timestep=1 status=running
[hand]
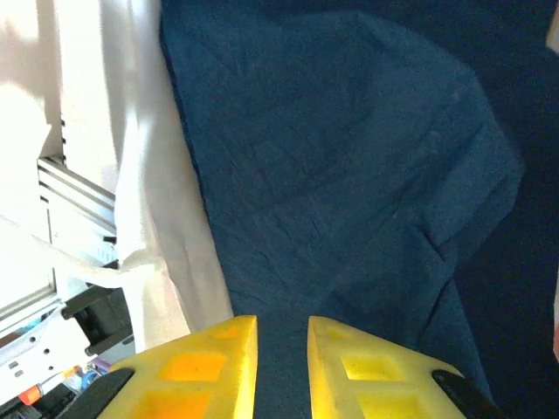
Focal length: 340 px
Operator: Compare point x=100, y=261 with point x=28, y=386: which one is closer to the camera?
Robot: Point x=28, y=386.
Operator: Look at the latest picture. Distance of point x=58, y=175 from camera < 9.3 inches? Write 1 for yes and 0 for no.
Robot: 0
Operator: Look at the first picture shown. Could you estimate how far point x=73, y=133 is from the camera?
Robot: 19.9 inches.
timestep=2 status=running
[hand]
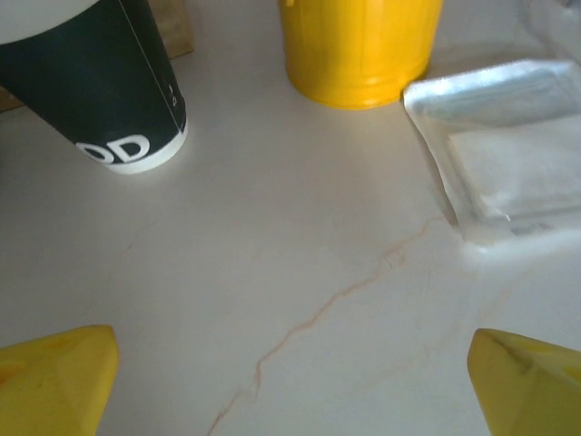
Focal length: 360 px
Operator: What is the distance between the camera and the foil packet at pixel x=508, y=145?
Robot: 7.1 inches.
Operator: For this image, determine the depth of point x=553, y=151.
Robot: 6.9 inches.
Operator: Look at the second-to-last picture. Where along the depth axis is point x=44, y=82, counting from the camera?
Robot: 20.5 inches.
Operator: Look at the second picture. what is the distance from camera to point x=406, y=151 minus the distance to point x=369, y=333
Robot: 1.7 inches.
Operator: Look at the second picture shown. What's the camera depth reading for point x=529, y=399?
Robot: 2.8 inches.
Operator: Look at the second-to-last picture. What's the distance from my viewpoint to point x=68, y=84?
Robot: 18.7 inches.
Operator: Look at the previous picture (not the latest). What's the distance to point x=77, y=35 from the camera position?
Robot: 17.2 inches.
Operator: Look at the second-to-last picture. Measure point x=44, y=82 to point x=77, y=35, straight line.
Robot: 5.2 inches.
